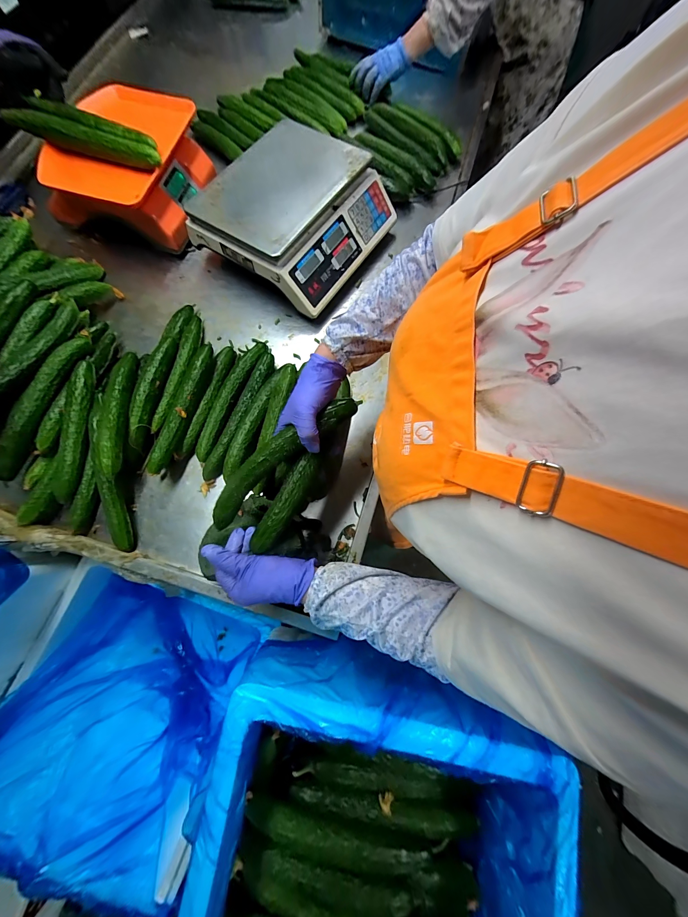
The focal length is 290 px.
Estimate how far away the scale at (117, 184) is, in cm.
62.5
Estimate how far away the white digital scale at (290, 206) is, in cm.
59.9
